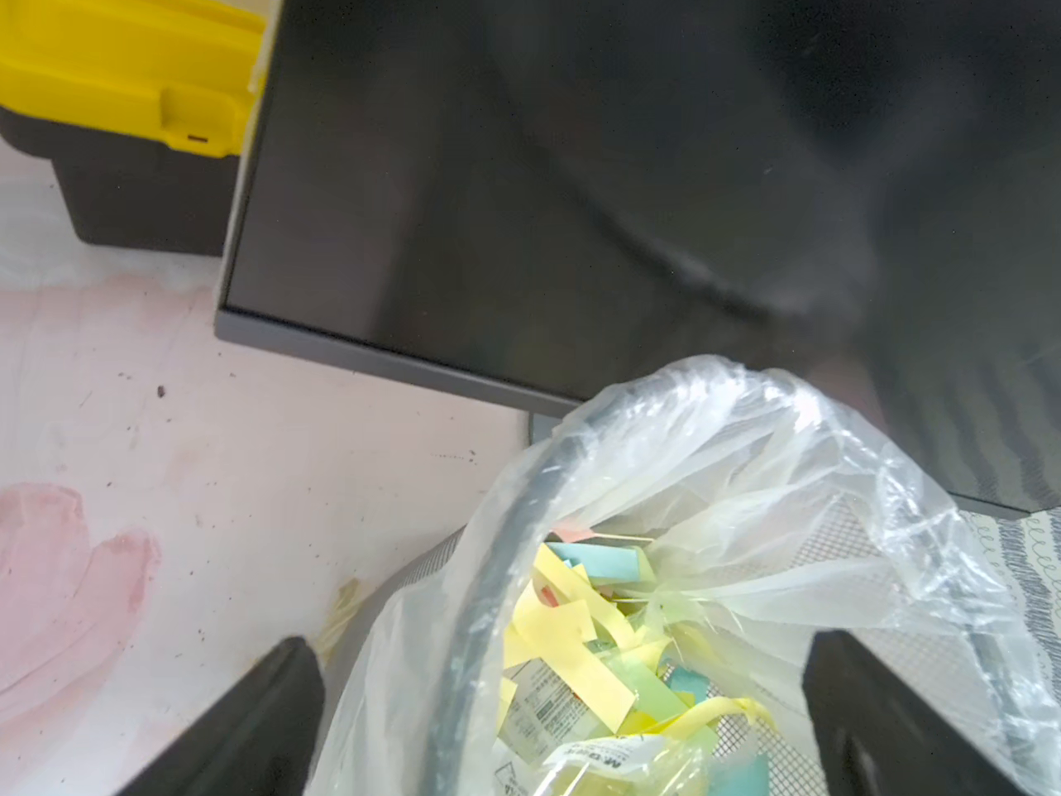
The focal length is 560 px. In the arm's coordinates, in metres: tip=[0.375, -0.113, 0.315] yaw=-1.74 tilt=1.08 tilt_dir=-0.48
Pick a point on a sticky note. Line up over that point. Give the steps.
Sticky note: at (738, 785)
Where the gripper would land: (496, 672)
Error right in the image: about 0.189 m
Error up in the image: about -0.040 m
Image right, in the arm's axes = (cos(yaw), sin(yaw)) = (cos(-1.74), sin(-1.74)) = (-0.168, -0.986)
Image up, in the arm's axes = (-sin(yaw), cos(yaw)) = (0.986, -0.168)
Move = error right * image right + error up * image up = 0.189 * (-0.168, -0.986) + (-0.040) * (0.986, -0.168) = (-0.071, -0.180) m
Target = tip + move = (0.375, -0.113) + (-0.071, -0.180) = (0.304, -0.293) m
Length of the move = sqrt((-0.071)^2 + (-0.180)^2) = 0.193 m
Lined up already (within 0.02 m)? 0.193 >= 0.02, so no
